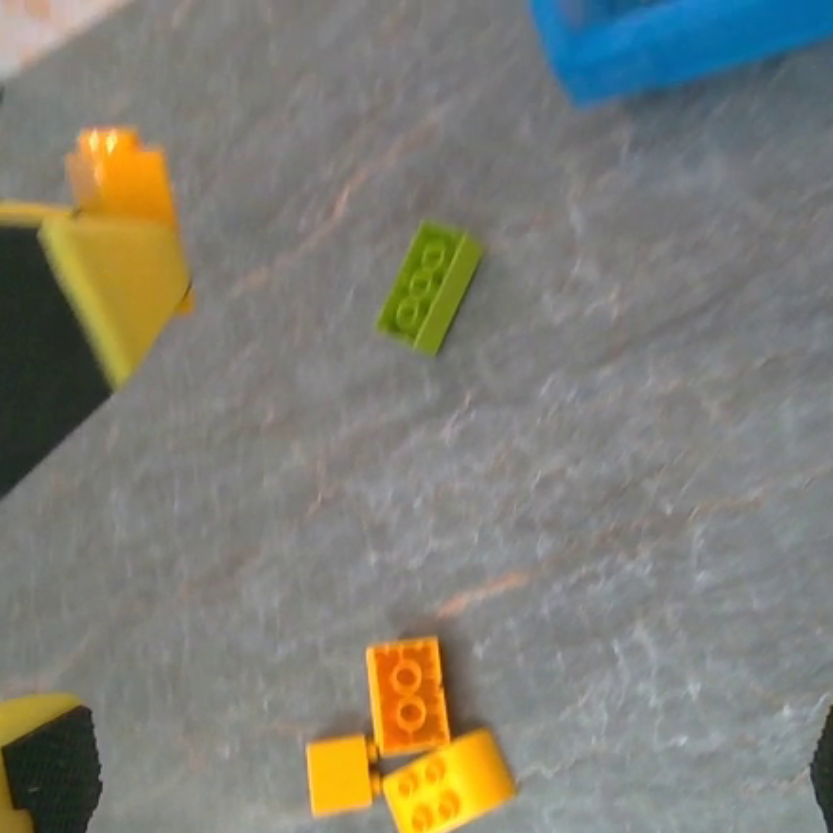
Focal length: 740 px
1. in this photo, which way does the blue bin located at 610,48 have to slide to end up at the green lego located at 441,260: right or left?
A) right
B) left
B) left
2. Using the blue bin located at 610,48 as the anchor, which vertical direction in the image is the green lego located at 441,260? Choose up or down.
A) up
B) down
B) down
